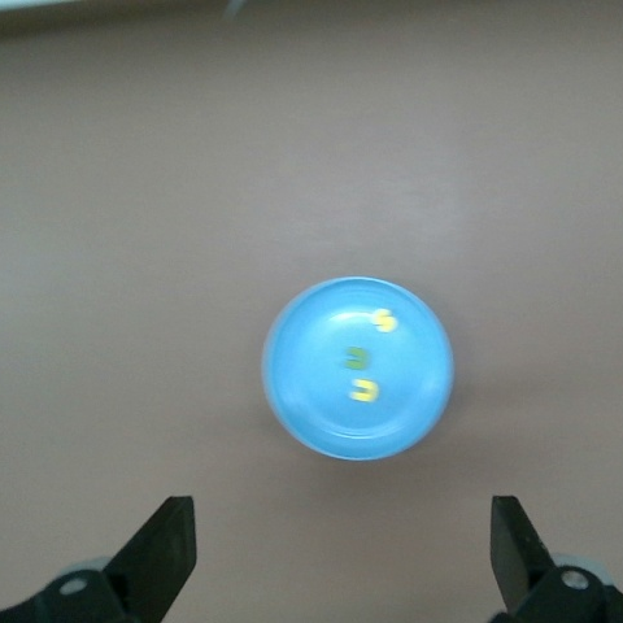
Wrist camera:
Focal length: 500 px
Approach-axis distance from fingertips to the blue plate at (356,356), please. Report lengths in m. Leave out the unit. 0.391
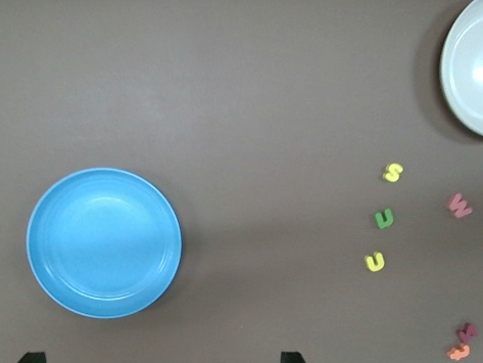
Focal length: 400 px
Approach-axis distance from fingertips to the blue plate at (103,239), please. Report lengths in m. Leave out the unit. 0.363
